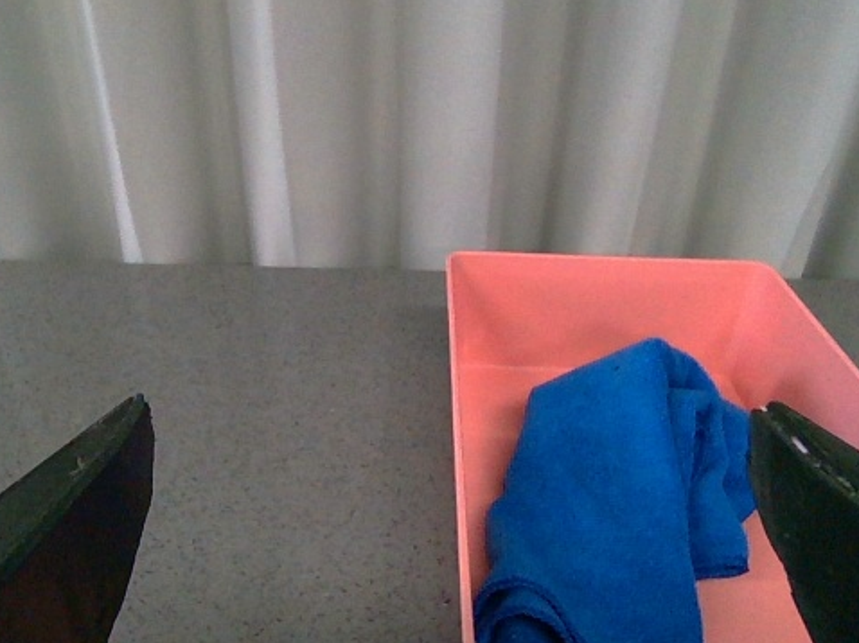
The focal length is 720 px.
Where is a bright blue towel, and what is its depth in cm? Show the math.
Location: (613, 512)
Edge pixels: (502, 494), (743, 523)
Size in the image = sqrt((743 - 502)^2 + (523 - 494)^2) = 243 px
Physical size: about 13.8 cm
Depth = focal length * physical size / size in the image = 720 * 13.8 / 243 = 40.9 cm
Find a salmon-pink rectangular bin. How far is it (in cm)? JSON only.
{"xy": [613, 297], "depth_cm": 56.1}
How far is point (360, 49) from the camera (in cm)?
66.4
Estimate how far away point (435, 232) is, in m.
0.74
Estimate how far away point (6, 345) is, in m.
0.63
